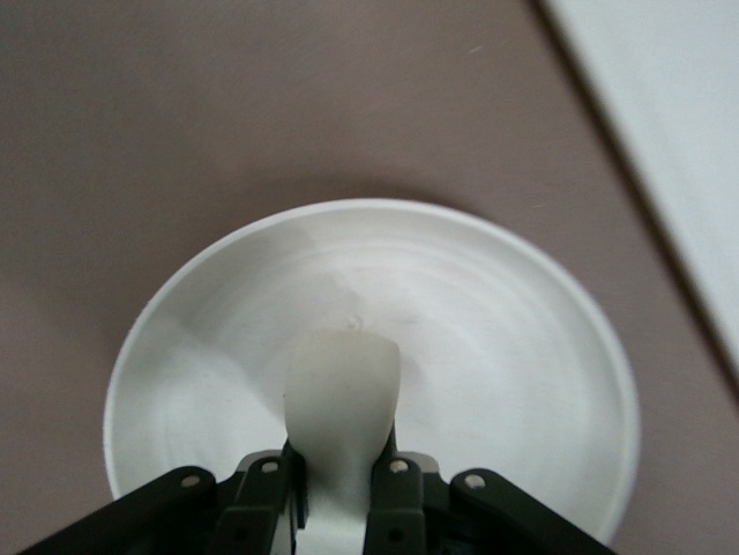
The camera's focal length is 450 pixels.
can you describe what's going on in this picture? a black gripper is holding a pale utensil with a rounded, flat end over a round white dish. the dish sits on a brownish surface, and there's a white area with a dark edge in the upper right. the image is a little blurry.
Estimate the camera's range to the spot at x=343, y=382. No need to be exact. 5 inches
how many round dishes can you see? just one
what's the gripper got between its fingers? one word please spatula
